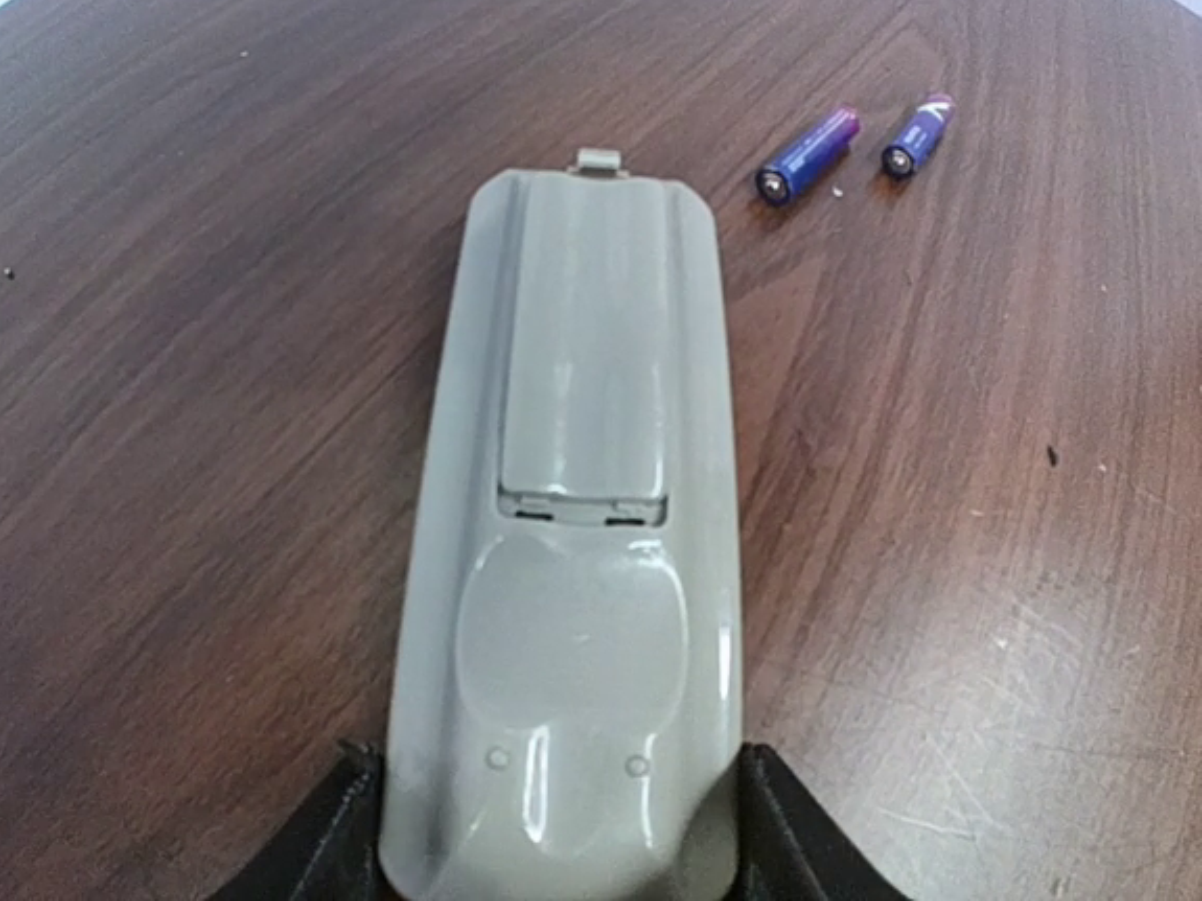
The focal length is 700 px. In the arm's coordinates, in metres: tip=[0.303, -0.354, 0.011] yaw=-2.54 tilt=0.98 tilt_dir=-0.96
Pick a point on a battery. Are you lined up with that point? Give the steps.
Battery: pixel (795, 168)
Where the gripper would land if lowered straight down: (557, 784)
Offset right in the image: about 0.056 m
Offset up in the image: about 0.129 m
Image right, in the arm's axes = (cos(yaw), sin(yaw)) = (cos(-2.54), sin(-2.54)) = (-0.824, -0.566)
Image up, in the arm's axes = (-sin(yaw), cos(yaw)) = (0.566, -0.824)
Move = offset right * image right + offset up * image up = 0.056 * (-0.824, -0.566) + 0.129 * (0.566, -0.824) = (0.027, -0.138) m
New position = tip + move = (0.303, -0.354) + (0.027, -0.138) = (0.330, -0.492) m
Distance to move = sqrt(0.027^2 + (-0.138)^2) = 0.141 m
Lined up (within 0.02 m)? 0.141 >= 0.02, so no
